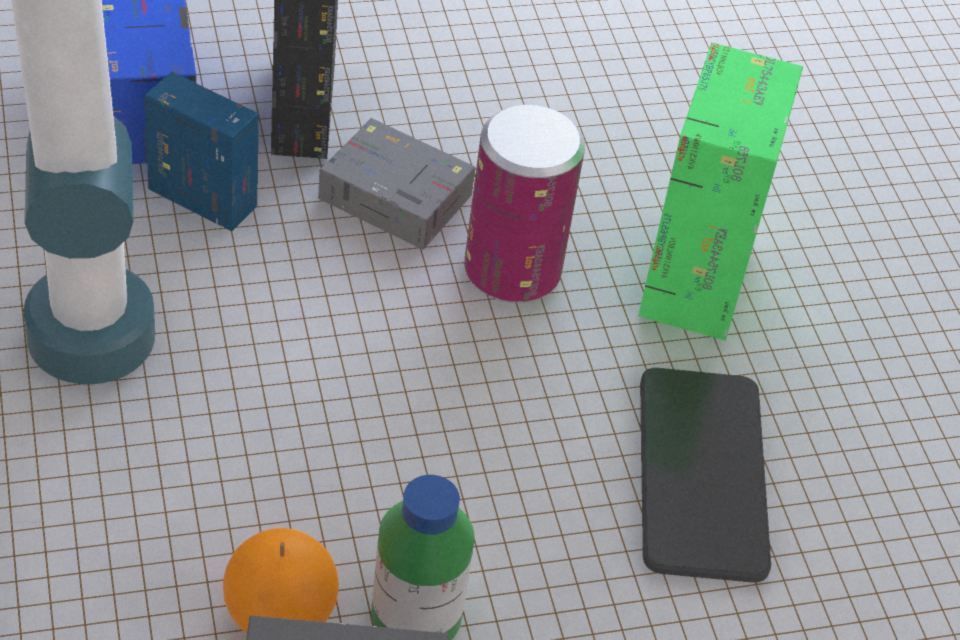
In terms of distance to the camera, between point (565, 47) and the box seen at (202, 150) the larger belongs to point (565, 47).
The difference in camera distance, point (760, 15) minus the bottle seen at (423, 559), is 482 mm.
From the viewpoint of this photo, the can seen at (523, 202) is 1192 mm away.
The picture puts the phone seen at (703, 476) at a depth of 1170 mm.
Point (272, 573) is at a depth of 1033 mm.
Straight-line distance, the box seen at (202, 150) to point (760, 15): 492 mm.
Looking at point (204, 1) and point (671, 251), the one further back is point (204, 1).
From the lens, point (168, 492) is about 1133 mm away.
